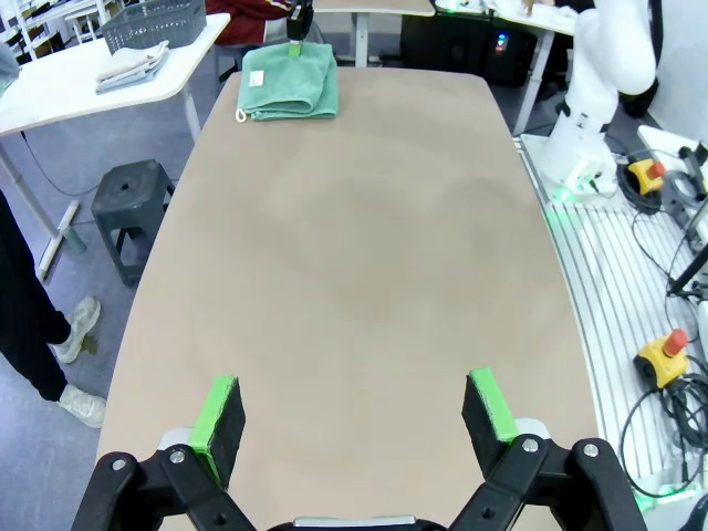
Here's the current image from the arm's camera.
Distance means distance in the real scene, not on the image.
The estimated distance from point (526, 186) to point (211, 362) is 22.0 in.
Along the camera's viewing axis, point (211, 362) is 17.7 in out.
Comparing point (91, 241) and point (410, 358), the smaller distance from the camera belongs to point (410, 358).
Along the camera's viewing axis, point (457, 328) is 19.0 in out.
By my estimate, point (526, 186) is 24.9 in from the camera.
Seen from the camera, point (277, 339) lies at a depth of 18.5 in.
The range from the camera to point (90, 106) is 32.1 in.
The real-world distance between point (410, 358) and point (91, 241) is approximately 73.2 in.
